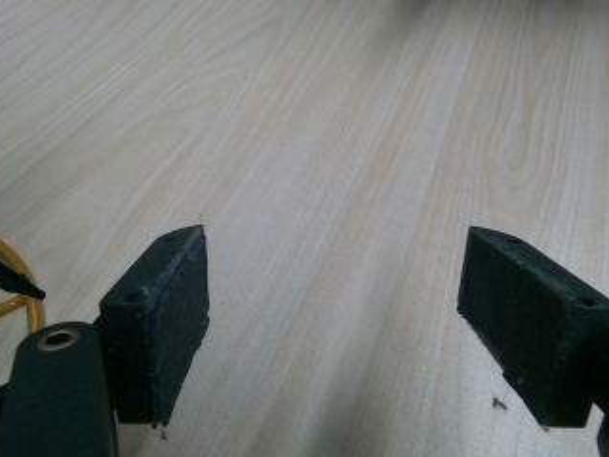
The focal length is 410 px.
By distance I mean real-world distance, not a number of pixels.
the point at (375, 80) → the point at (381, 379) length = 172 mm.
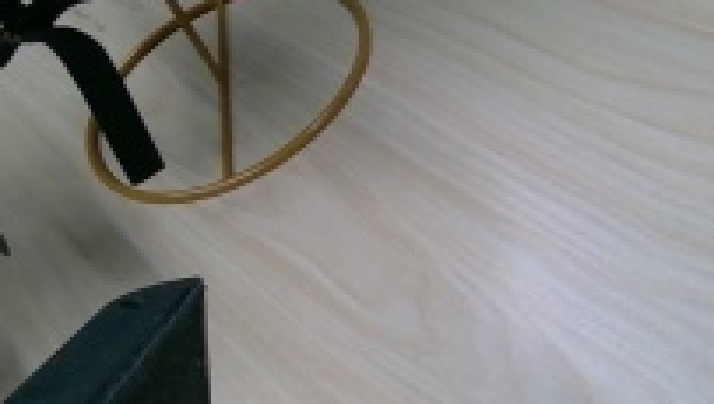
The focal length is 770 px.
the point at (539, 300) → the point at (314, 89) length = 170 mm.
